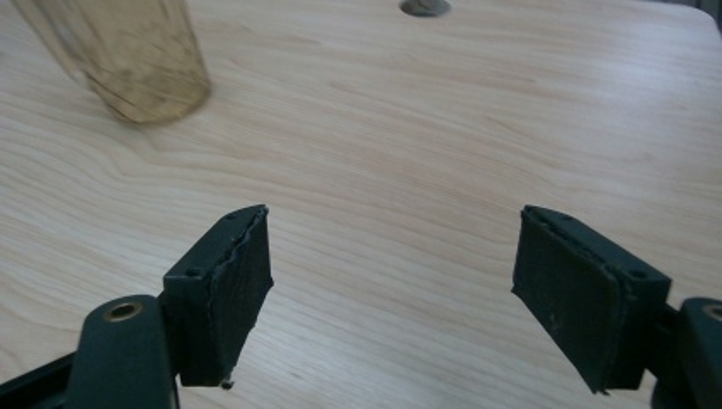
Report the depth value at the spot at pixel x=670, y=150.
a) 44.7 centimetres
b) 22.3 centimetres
b
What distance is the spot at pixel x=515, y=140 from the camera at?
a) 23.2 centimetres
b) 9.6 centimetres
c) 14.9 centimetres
a
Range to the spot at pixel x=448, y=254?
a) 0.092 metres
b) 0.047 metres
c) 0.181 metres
c
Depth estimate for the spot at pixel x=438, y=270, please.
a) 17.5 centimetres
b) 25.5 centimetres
a
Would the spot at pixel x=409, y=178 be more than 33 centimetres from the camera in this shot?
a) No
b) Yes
a
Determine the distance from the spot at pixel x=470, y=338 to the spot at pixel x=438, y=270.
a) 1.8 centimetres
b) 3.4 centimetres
b
